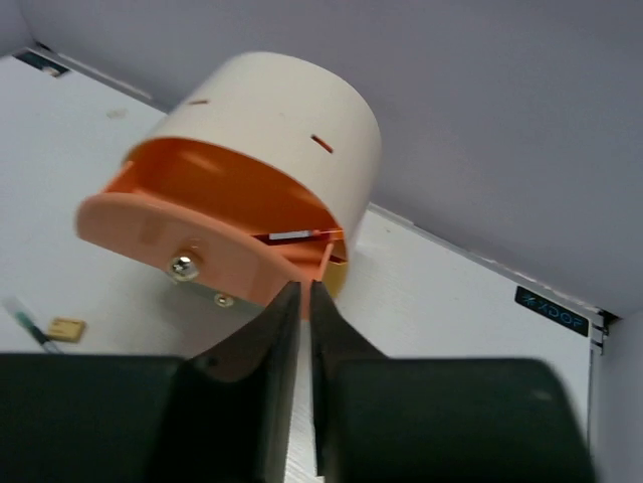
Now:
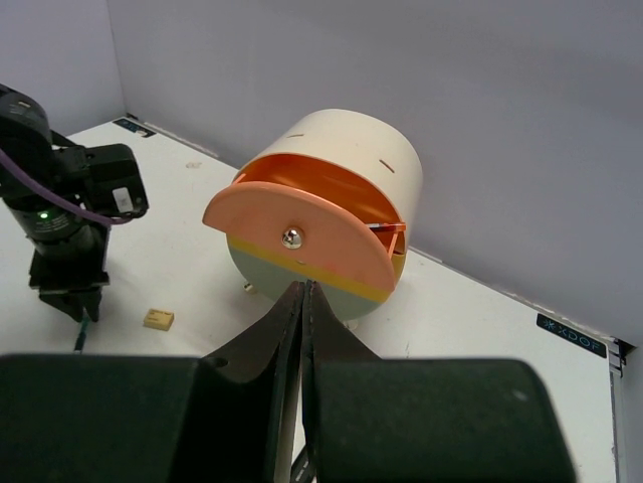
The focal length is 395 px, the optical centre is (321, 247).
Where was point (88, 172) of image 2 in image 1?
moved
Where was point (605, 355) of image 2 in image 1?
[587, 333]
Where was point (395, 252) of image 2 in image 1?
[333, 259]
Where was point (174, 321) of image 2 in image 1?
[86, 331]
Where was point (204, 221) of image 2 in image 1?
[79, 234]
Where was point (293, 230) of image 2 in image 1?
[184, 257]
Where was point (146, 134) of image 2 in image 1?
[57, 72]
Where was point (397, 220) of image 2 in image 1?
[333, 225]
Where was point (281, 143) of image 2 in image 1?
[180, 114]
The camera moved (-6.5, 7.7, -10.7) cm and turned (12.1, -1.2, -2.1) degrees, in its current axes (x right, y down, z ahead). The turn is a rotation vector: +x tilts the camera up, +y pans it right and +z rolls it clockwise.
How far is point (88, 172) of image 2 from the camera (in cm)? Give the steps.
Same point in image 1: it moved, so can't triangulate
Estimated depth ≈ 37.2 cm
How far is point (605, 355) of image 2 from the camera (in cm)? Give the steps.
Same point in image 1: (587, 333)
Lens distortion: small
With the camera's turn undone = (587, 333) rotated by (-12.1, 1.2, 2.1) degrees = (615, 439)
Parallax in y = 439 − 355 = 84 px
Pixels from centre = 439 − 247 = 192 px
Depth = (focal length × move down − pixels from centre × move ahead) / parallax = (395 × 7.7 − 192 × (-10.7)) / 84 = (3041.5 − (-2054.4)) / 84 = 5095.9 / 84 = 60.7 cm
